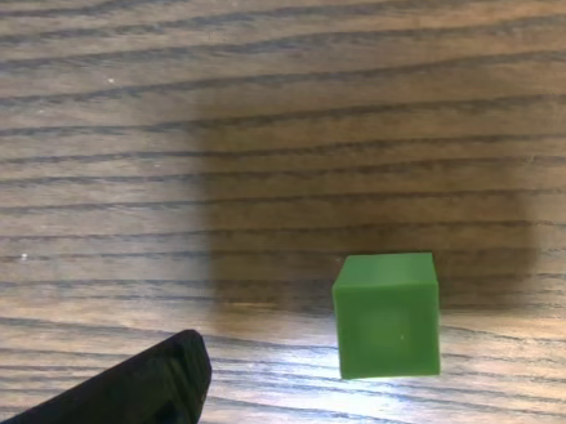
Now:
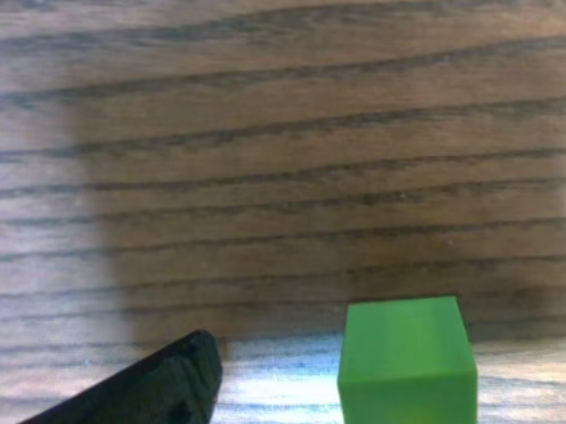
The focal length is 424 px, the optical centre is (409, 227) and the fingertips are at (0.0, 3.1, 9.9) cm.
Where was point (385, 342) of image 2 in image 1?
[370, 271]
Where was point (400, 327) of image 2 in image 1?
[383, 264]
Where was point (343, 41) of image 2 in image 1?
[351, 56]
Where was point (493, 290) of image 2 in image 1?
[460, 249]
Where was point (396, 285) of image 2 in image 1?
[384, 242]
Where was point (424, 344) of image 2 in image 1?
[401, 271]
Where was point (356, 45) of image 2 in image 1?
[360, 59]
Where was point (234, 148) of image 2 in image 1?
[270, 129]
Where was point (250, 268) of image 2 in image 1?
[274, 222]
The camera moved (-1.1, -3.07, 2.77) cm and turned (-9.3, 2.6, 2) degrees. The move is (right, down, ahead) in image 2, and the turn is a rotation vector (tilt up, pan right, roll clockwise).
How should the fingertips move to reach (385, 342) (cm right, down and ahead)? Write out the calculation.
Same point in image 1: (370, 271)
Lens distortion: small
Without the rotation = (370, 271) rotated by (9.3, -2.6, -2) degrees = (351, 204)
Disparity in y = 204 - 342 = -138 px
Pixels from centre = 204 - 227 = -23 px
Depth = (focal length * move down - pixels from centre * move ahead) / disparity = (424 * (-3.07) - (-23) * 2.77) / (-138) = (-1301.68 - (-63.71)) / (-138) = -1237.97 / (-138) = 9.0 cm
Right of the camera = (x - centre x) * depth / focal length = (385 - 409) * 9.0 / 424 = -0.5 cm
Down from the camera = (y - centre y) * depth / focal length = (342 - 227) * 9.0 / 424 = 2.4 cm
From the fingertips = (right, down, depth) - fingertips = (-0.5, 2.4, 9.0) - (0.0, 3.1, 9.9) = (-0.5, -0.7, -0.9) cm
Is that point where the fingertips would close? yes
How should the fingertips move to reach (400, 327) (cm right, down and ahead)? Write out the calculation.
Same point in image 1: (383, 264)
Lens distortion: small
Without the rotation = (383, 264) rotated by (9.3, -2.6, -2) degrees = (364, 196)
Disparity in y = 196 - 327 = -131 px
Pixels from centre = 196 - 227 = -31 px
Depth = (focal length * move down - pixels from centre * move ahead) / disparity = (424 * (-3.07) - (-31) * 2.77) / (-131) = (-1301.68 - (-85.87)) / (-131) = -1215.81 / (-131) = 9.3 cm
Right of the camera = (x - centre x) * depth / focal length = (400 - 409) * 9.3 / 424 = -0.2 cm
Down from the camera = (y - centre y) * depth / focal length = (327 - 227) * 9.3 / 424 = 2.2 cm
From the fingertips = (right, down, depth) - fingertips = (-0.2, 2.2, 9.3) - (0.0, 3.1, 9.9) = (-0.2, -0.9, -0.6) cm
Is that point where the fingertips would close? maybe
